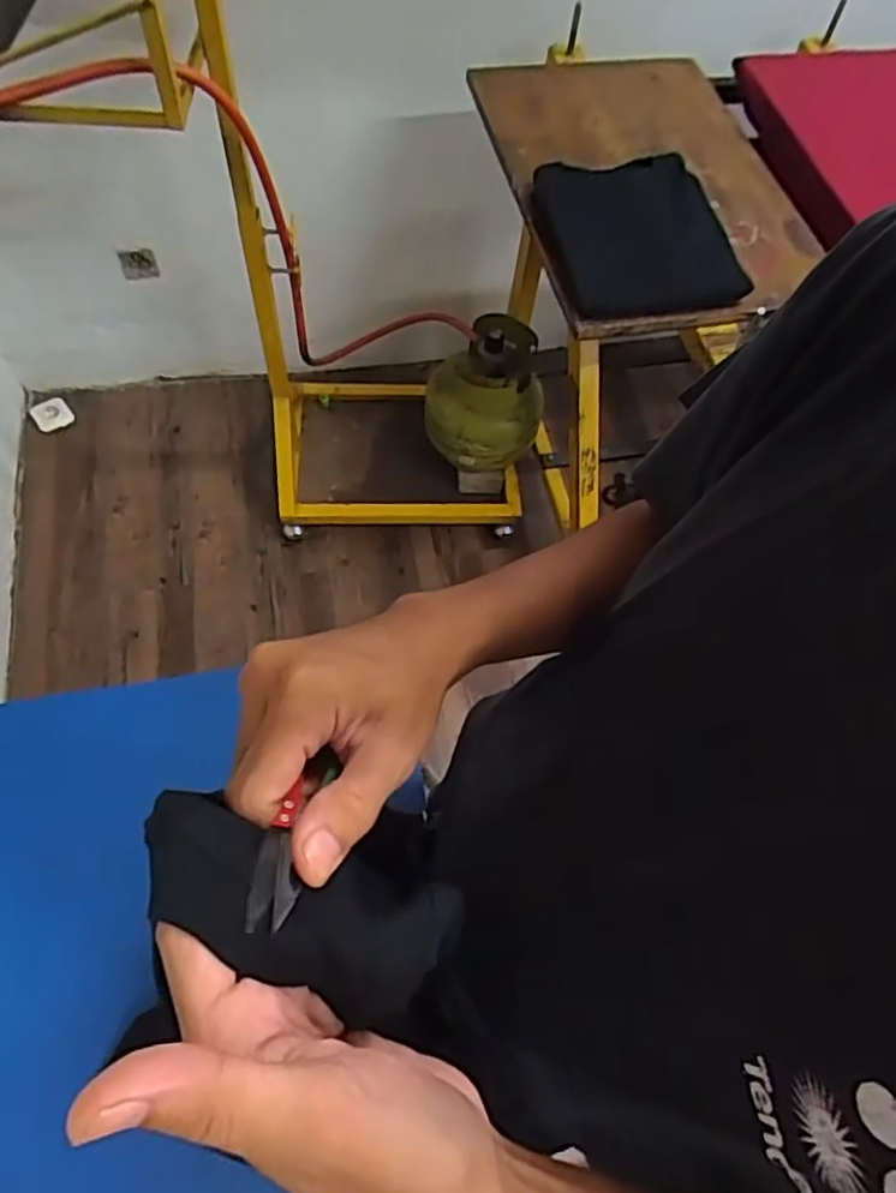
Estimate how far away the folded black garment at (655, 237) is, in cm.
102.7
